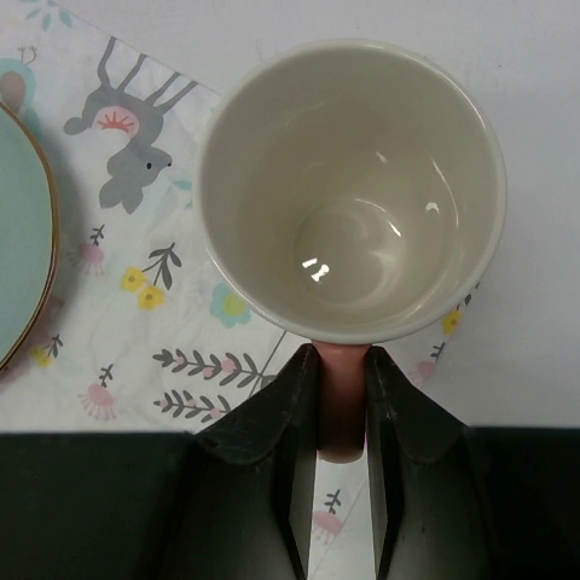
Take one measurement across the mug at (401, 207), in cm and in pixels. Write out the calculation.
Physical size ≈ 7.5 cm
Opposite edges: (244, 298), (499, 152)
Apparent size = √((499 − 244)² + (298 − 152)²) = 294 px
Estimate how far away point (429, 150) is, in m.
0.14
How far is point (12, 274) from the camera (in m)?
0.26
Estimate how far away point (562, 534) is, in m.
0.03
